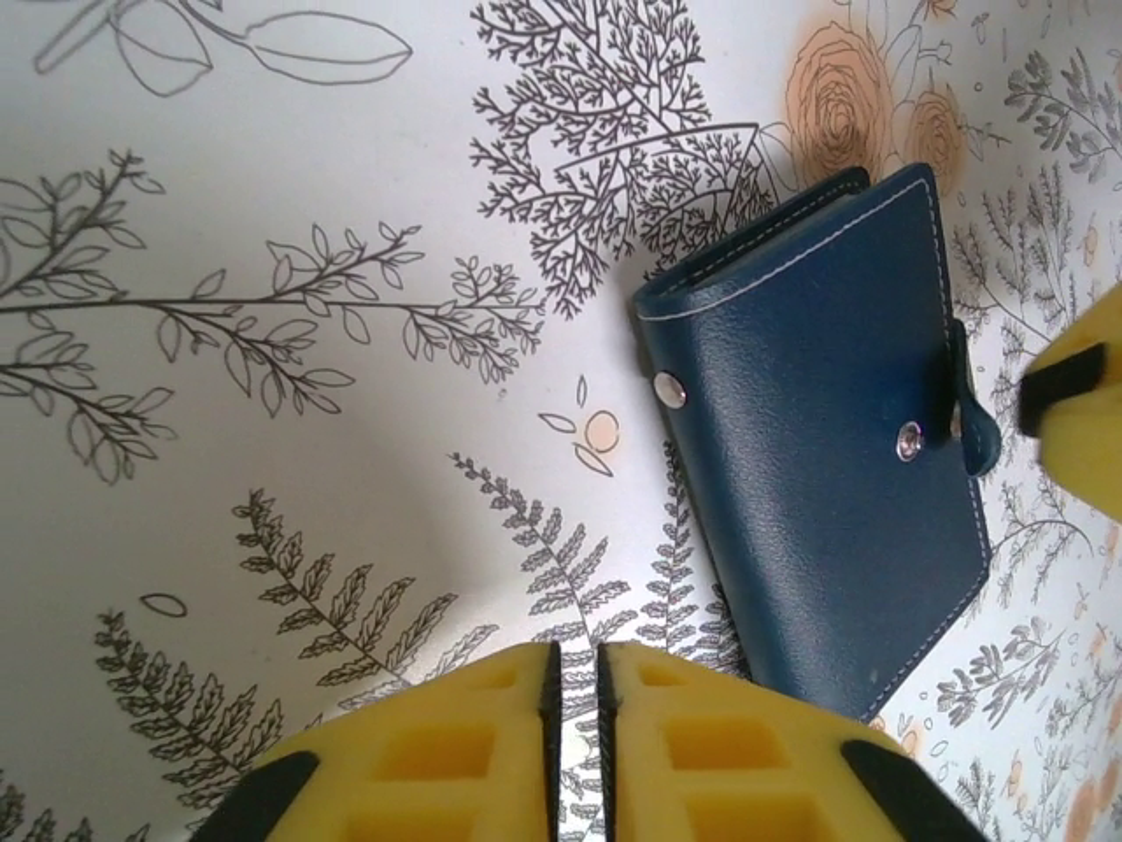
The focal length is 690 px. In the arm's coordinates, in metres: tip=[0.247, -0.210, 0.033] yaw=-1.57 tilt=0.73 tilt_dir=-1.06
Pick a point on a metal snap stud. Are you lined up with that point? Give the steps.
Metal snap stud: pixel (672, 393)
Where the gripper would land if lowered straight down: (503, 626)
Offset right in the image ≈ 0.028 m
Offset up in the image ≈ 0.036 m
Image right, in the arm's axes = (cos(yaw), sin(yaw)) = (cos(-1.57), sin(-1.57)) = (0.001, -1.000)
Image up, in the arm's axes = (-sin(yaw), cos(yaw)) = (1.000, 0.001)
Move = offset right × image right + offset up × image up = 0.028 × (0.001, -1.000) + 0.036 × (1.000, 0.001) = (0.036, -0.028) m
Goal = tip + move = (0.247, -0.210) + (0.036, -0.028) = (0.283, -0.238) m
Length of the move = √(0.036² + (-0.028)²) = 0.046 m
Lined up (within 0.02 m)? 0.046 ≥ 0.02, so no
